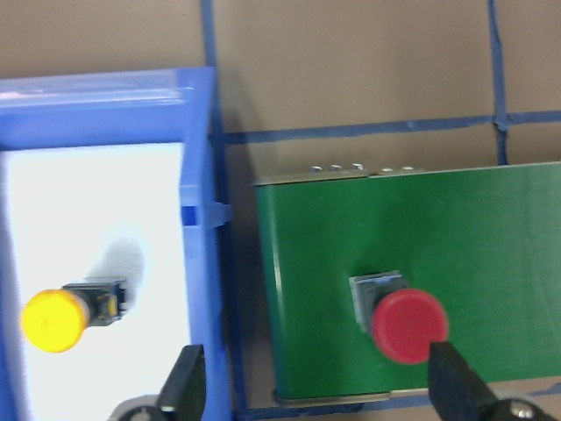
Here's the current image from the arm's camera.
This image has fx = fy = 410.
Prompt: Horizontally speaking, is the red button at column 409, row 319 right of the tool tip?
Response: Yes

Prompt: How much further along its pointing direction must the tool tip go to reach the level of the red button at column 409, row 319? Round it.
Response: 7 cm along the approach axis.

